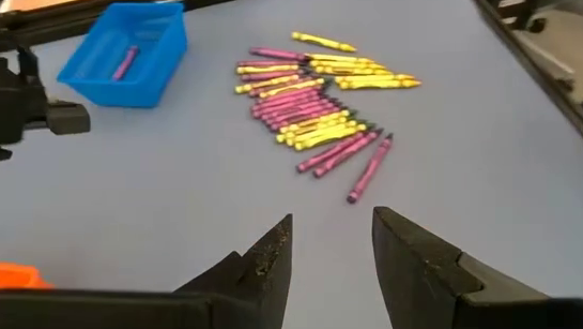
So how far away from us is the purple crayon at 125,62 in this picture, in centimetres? 48 centimeters.
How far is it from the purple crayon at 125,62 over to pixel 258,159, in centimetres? 26 centimeters.
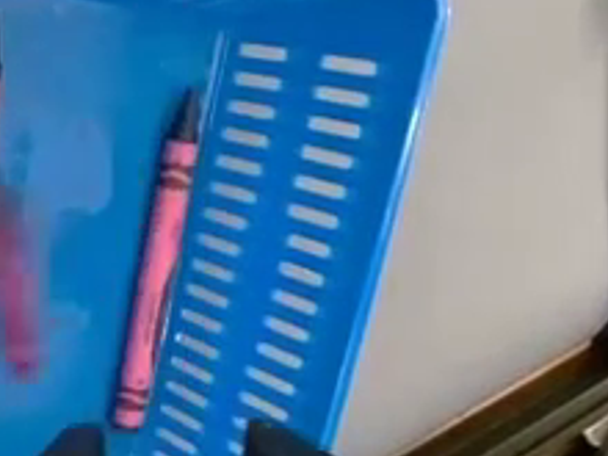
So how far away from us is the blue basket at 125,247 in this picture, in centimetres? 23 centimeters.
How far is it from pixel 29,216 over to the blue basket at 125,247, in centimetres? 3 centimeters.
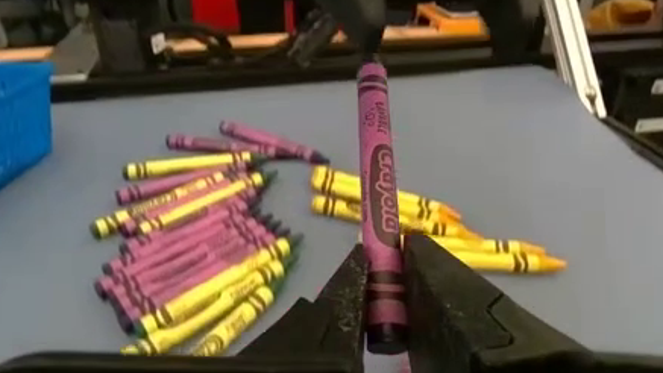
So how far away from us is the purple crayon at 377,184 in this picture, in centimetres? 11 centimeters.
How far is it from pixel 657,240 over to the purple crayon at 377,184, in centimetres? 22 centimeters.
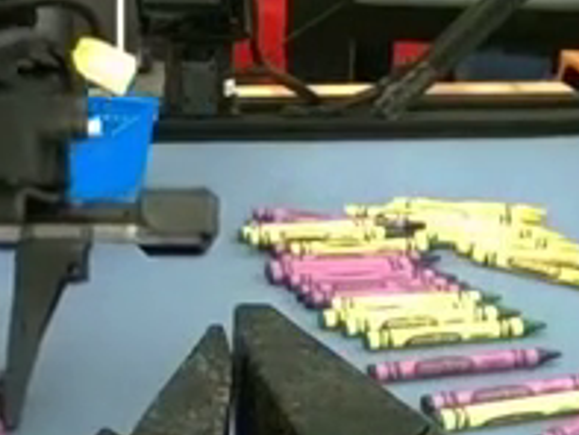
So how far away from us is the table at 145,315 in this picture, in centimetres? 49 centimeters.
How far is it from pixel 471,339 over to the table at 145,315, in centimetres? 16 centimeters.
